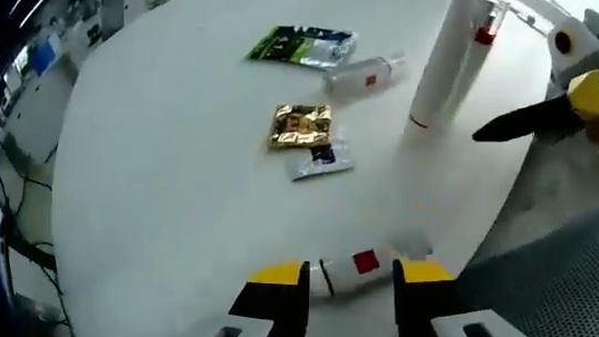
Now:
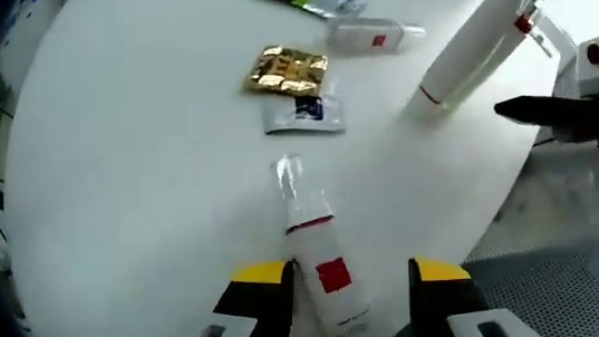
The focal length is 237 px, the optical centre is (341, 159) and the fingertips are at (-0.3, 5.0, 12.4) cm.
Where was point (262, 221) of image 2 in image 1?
[297, 254]
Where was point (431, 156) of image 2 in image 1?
[431, 173]
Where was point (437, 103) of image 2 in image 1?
[426, 127]
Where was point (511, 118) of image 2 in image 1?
[489, 141]
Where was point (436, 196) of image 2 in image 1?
[440, 208]
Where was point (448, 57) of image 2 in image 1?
[426, 85]
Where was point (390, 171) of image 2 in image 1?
[397, 193]
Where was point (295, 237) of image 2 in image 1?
[325, 263]
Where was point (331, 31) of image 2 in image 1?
[328, 82]
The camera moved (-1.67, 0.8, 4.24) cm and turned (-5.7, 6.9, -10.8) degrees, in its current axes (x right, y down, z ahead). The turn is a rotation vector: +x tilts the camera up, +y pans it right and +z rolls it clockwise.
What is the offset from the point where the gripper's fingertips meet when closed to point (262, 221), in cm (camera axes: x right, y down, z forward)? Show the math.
Match in image 1: (297, 254)
Lens distortion: small
With the camera's turn undone = (297, 254) rotated by (5.7, -6.9, 10.8) degrees = (254, 218)
Disparity in x = 254 - 262 = -8 px, too small to triangulate
Depth: about 13.8 cm
Right of the camera: about -4.9 cm
Down from the camera: about 3.8 cm
Offset = (right, down, depth) - fingertips = (-4.9, 3.8, 13.8) - (-0.3, 5.0, 12.4) = (-4.6, -1.2, 1.4) cm
Between the fingers? maybe
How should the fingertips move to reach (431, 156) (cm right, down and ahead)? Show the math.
Match in image 1: (431, 173)
Lens distortion: small
With the camera's turn undone = (431, 173) rotated by (5.7, -6.9, 10.8) degrees = (398, 163)
Disparity in x = 398 - 431 = -33 px
Pixels from centre = 398 - 341 = 57 px
Depth = (focal length * move right - pixels from centre * move ahead) / disparity = (237 * (-1.67) - 57 * 4.24) / (-33) = (-395.79 - 241.68) / (-33) = -637.47 / (-33) = 19.3 cm
Right of the camera: about 7.7 cm
Down from the camera: about -0.3 cm
Offset = (right, down, depth) - fingertips = (7.7, -0.3, 19.3) - (-0.3, 5.0, 12.4) = (8.0, -5.3, 6.9) cm
Between the fingers? no
